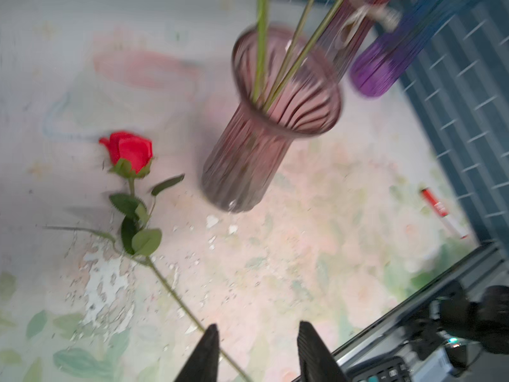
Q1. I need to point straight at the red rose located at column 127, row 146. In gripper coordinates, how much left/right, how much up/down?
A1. Left: 17.1 centimetres; up: 2.9 centimetres.

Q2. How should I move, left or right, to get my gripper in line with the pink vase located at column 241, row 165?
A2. Left.

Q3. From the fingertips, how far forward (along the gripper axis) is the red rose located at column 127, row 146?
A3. 23.1 centimetres.

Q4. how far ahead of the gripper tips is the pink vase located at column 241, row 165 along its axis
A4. 17.2 centimetres.

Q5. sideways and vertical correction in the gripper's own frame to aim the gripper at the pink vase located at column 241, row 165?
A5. Left: 1.5 centimetres; up: 2.1 centimetres.

